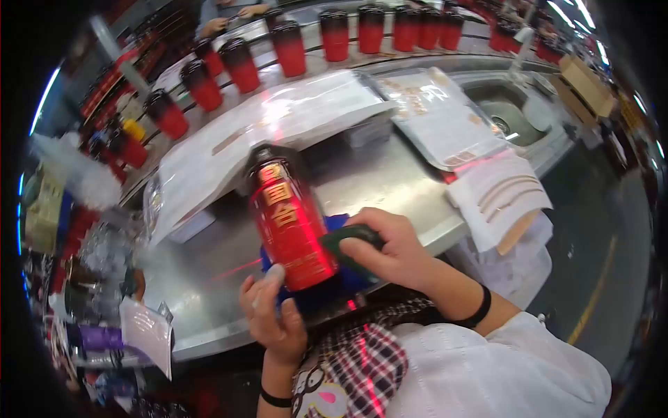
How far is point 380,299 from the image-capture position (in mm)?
401

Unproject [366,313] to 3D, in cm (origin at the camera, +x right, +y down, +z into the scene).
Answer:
(4.1, 17.7, 37.5)

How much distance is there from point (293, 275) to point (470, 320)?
0.809ft

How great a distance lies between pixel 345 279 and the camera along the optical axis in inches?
11.42

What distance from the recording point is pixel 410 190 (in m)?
0.377

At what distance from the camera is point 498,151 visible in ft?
1.236

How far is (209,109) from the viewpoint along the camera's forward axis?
455 millimetres

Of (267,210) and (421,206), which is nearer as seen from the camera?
(267,210)

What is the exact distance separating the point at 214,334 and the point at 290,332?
213mm

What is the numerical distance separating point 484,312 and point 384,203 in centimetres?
24.5

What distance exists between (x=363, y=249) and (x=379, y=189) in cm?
18.7

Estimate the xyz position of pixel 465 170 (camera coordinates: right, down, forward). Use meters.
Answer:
(0.234, -0.096, 0.361)

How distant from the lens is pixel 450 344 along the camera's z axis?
0.632 ft

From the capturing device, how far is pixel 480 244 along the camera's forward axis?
12.81 inches

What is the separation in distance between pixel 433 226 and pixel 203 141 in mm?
512

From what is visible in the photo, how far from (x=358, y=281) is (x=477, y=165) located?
323 mm

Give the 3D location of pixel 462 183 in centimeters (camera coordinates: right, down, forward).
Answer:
(22.1, -6.8, 35.6)

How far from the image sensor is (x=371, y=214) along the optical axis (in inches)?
8.74

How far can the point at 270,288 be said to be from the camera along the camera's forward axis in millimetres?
210
